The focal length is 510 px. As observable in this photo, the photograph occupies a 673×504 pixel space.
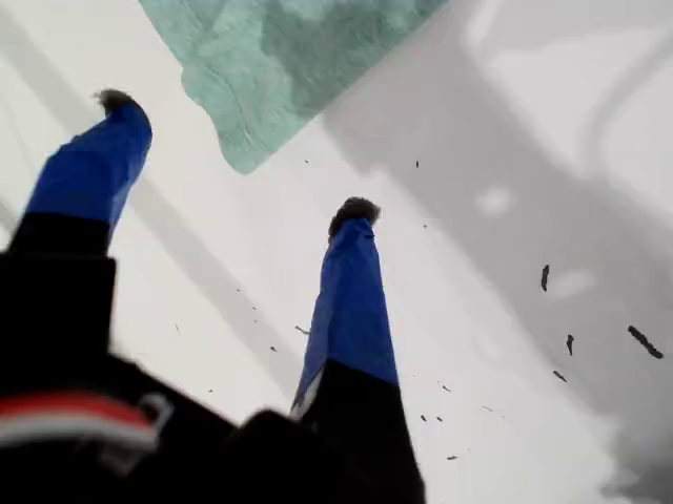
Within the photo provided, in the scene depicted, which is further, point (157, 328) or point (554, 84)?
point (157, 328)

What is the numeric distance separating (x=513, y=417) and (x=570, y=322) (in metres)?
0.06

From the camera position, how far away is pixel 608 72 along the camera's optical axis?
14.8cm

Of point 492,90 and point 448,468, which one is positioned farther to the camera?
point 448,468

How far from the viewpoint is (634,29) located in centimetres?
14.0

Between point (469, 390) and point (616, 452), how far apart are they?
6.2cm

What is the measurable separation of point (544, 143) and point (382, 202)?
2.51 inches

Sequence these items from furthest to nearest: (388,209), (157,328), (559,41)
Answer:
(157,328) > (388,209) > (559,41)

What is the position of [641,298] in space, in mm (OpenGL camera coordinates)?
(104, -16, -176)

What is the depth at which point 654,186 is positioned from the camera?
15.6 centimetres

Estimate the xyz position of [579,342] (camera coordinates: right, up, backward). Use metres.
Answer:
(0.093, -0.034, -0.196)

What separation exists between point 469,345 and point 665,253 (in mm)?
83

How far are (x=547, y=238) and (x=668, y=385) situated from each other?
0.232 ft

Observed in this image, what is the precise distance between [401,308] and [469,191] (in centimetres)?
6.6

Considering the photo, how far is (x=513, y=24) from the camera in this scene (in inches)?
6.02

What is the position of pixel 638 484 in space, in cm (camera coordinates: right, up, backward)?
(12.7, -9.7, -21.7)

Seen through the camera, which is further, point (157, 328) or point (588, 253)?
point (157, 328)

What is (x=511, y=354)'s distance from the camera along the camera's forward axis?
0.700 ft

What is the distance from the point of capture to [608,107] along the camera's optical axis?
15.2cm

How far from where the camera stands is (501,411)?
232mm

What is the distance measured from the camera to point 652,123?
0.15 m

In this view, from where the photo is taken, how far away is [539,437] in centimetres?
22.9

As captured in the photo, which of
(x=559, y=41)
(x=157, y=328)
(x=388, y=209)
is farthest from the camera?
(x=157, y=328)
